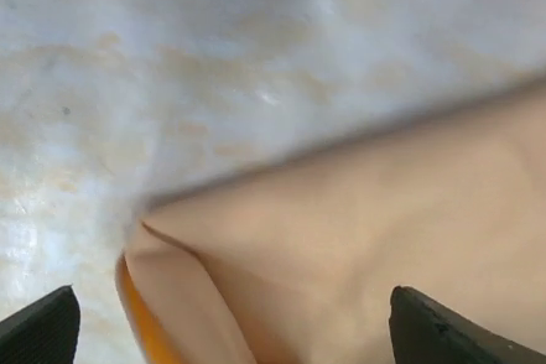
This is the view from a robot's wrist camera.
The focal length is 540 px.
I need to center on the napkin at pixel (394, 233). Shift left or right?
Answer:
right
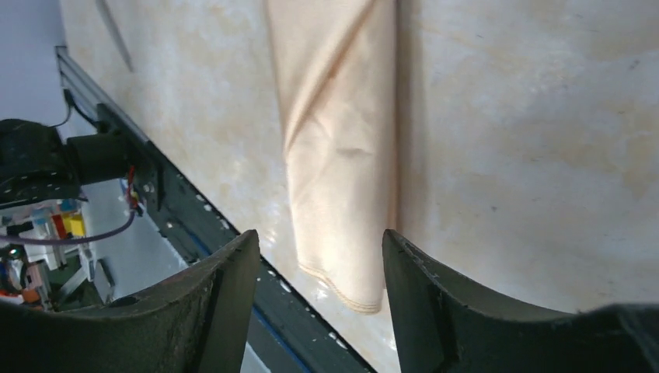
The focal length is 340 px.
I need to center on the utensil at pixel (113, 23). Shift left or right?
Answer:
left
